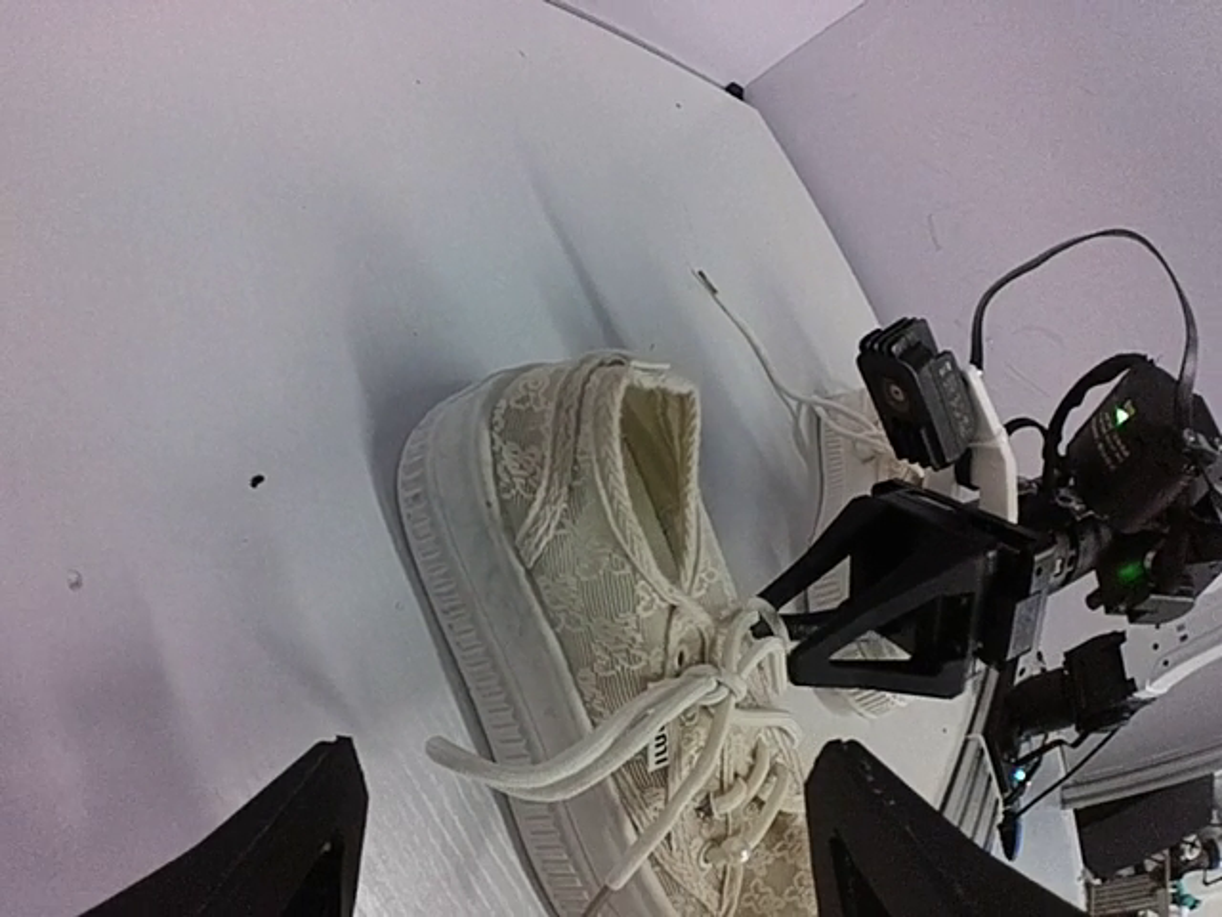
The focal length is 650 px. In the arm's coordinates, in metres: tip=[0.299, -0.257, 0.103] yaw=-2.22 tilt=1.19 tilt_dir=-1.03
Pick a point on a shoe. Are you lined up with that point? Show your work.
Shoe: pixel (621, 679)
Going straight down, the gripper lands at: (357, 783)
Gap right in the image ≈ 0.044 m
Gap up in the image ≈ 0.031 m
Image right, in the arm's axes = (cos(yaw), sin(yaw)) = (cos(-2.22), sin(-2.22)) = (-0.605, -0.797)
Image up, in the arm's axes = (-sin(yaw), cos(yaw)) = (0.797, -0.605)
Move = gap right · image right + gap up · image up = 0.044 · (-0.605, -0.797) + 0.031 · (0.797, -0.605) = (-0.002, -0.054) m
Goal = tip + move = (0.299, -0.257) + (-0.002, -0.054) = (0.297, -0.311) m
Distance to move = √((-0.002)² + (-0.054)²) = 0.054 m
Lined up (within 0.02 m)? 0.054 ≥ 0.02, so no
